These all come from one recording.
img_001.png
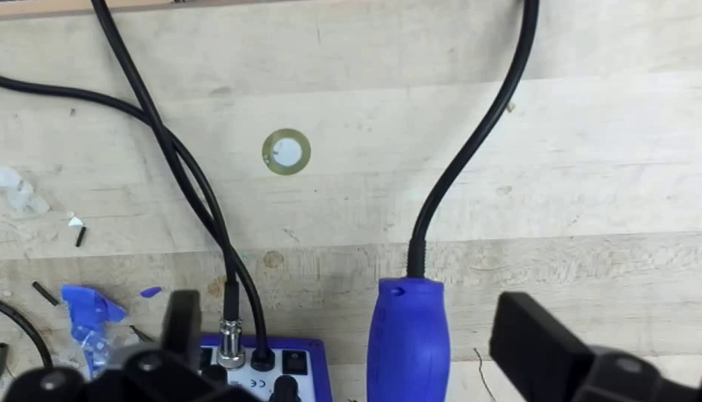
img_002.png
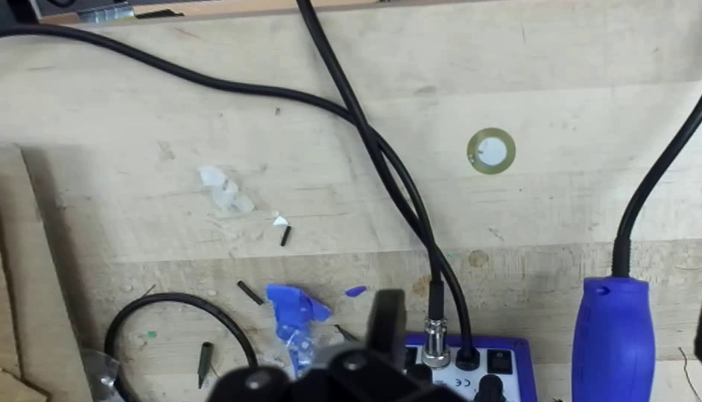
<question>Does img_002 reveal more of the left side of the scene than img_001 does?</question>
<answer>yes</answer>
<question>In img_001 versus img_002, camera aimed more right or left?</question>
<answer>right</answer>
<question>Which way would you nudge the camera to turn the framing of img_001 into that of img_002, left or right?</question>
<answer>left</answer>
